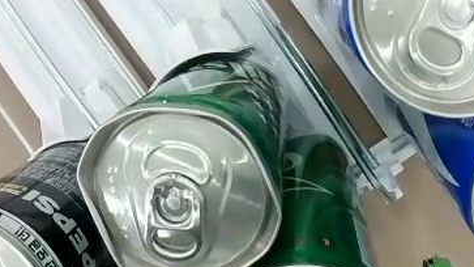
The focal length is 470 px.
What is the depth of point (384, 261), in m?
0.27
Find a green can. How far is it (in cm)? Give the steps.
Location: (182, 172)
Endpoints: (143, 97), (259, 257)
Size in the image = √((259 − 143)² + (257 − 97)²) = 198 px
Actual size ≈ 4.9 cm
Depth = focal length × actual size ÷ size in the image = 470 × 4.9 ÷ 198 = 11.6 cm
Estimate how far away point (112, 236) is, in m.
0.12
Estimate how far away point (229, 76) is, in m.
0.15
